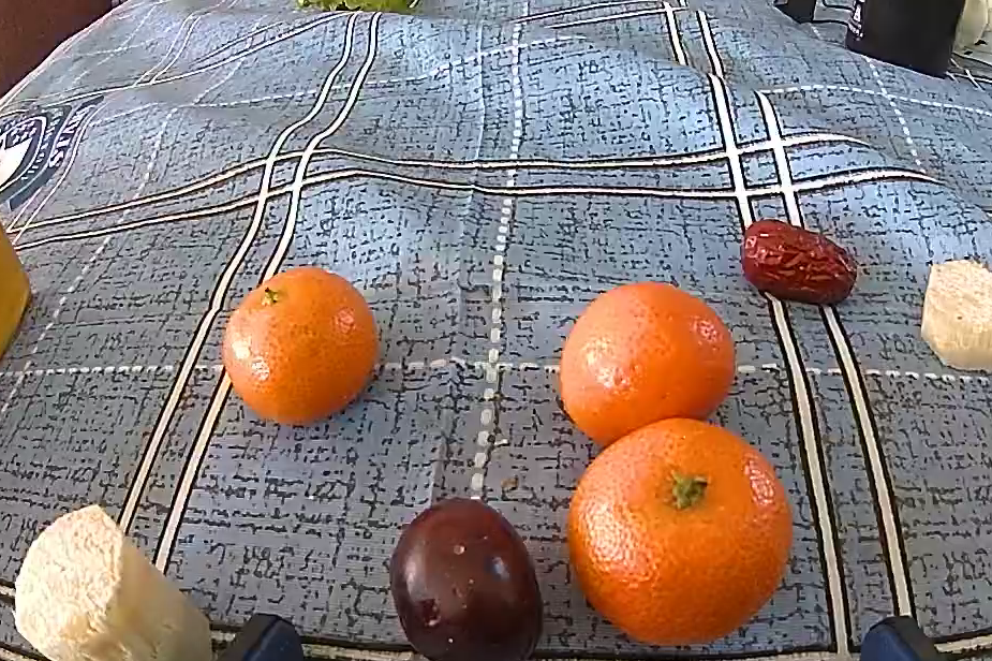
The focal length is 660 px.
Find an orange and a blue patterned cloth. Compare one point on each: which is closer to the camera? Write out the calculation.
Orange: at (679, 517), depth ≈ 9.6 cm
Blue patterned cloth: at (572, 125), depth ≈ 20.9 cm
Compare the depths: 9.6 < 20.9
Answer: orange
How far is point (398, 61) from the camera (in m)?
0.24
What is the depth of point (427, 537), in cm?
9.9
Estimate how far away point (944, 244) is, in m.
0.17
